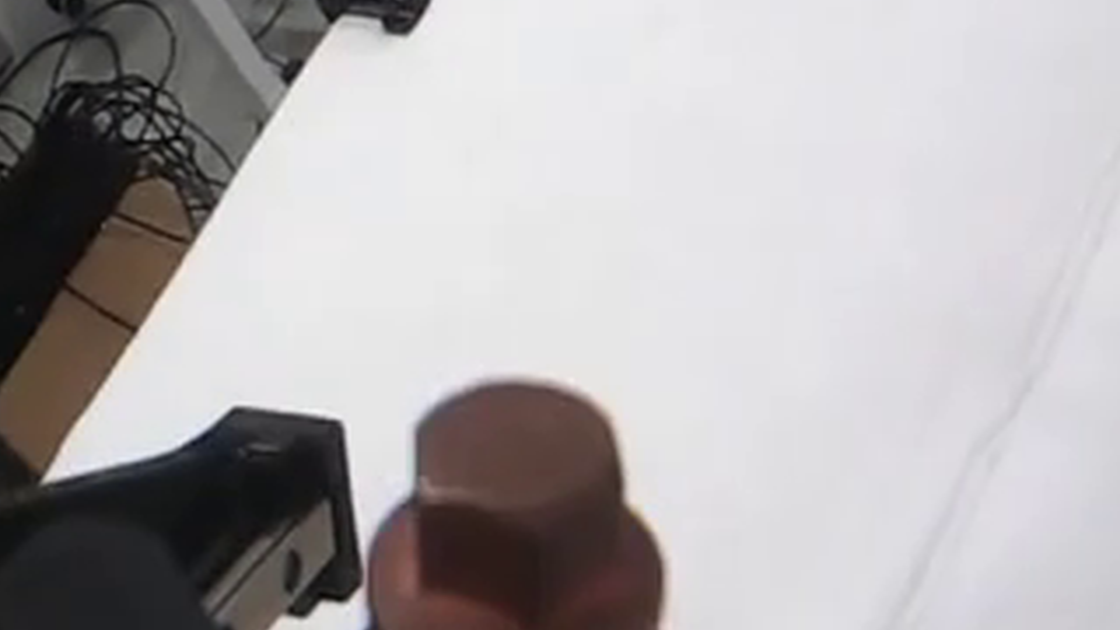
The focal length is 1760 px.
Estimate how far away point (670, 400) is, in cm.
53.2
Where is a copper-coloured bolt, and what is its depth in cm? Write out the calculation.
Position in the image: (512, 572)
Edges: (379, 533), (645, 533)
Apparent size = 645 - 379 = 266 px
True size ≈ 1.8 cm
Distance from the camera = focal length * true size / apparent size = 1760 * 1.8 / 266 = 11.9 cm
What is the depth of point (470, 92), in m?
0.674
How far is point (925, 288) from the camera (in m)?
0.507
